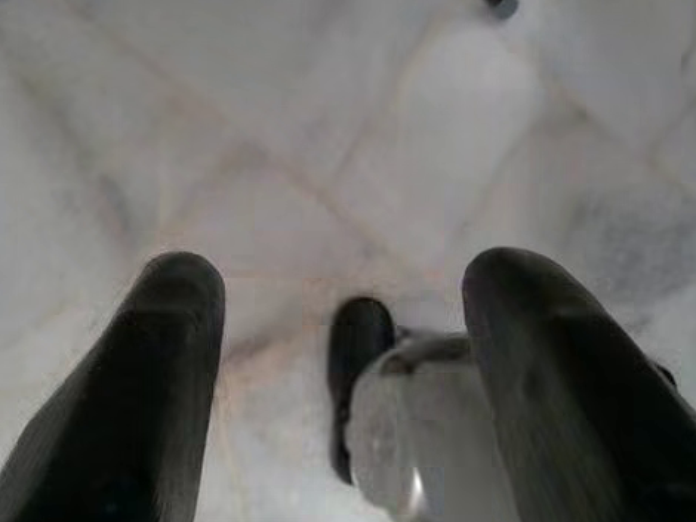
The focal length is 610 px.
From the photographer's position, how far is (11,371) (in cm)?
62.2

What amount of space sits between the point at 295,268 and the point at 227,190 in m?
0.112

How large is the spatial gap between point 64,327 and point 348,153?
361mm

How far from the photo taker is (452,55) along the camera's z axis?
670mm

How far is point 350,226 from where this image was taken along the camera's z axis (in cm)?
65.4

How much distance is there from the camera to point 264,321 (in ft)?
2.112

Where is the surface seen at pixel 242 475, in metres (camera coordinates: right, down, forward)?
(-0.113, 0.229, 0.639)

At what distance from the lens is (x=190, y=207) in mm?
638

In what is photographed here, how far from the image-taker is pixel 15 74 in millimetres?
623

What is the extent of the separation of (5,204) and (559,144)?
0.604m

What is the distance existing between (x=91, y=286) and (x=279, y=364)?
21.9 centimetres

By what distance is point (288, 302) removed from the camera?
64.6 cm

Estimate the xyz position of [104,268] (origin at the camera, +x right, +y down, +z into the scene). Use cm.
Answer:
(-26.2, 0.8, 63.1)

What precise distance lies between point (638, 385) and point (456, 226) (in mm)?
604

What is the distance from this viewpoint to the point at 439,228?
2.170ft

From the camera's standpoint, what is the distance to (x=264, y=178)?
0.647 metres

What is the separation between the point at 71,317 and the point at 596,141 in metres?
0.600

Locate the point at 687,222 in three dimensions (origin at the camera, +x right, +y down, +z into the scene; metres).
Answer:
(0.368, -0.042, 0.677)
